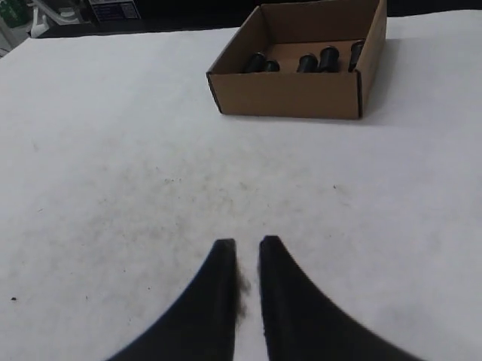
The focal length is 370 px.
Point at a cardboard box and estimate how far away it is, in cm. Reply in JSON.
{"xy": [287, 31], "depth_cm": 47.7}
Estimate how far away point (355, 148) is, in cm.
31.8
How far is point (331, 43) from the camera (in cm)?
46.5
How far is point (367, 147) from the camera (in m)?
0.316
